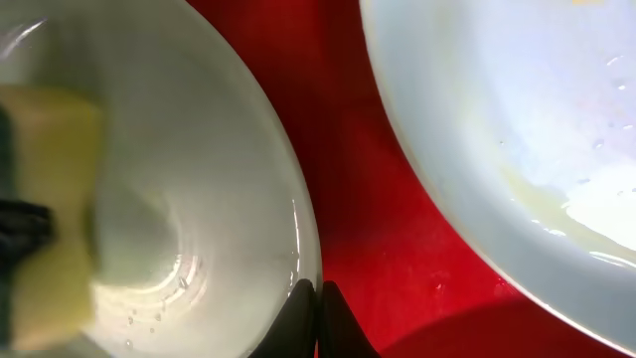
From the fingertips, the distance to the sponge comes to 10.6 cm.
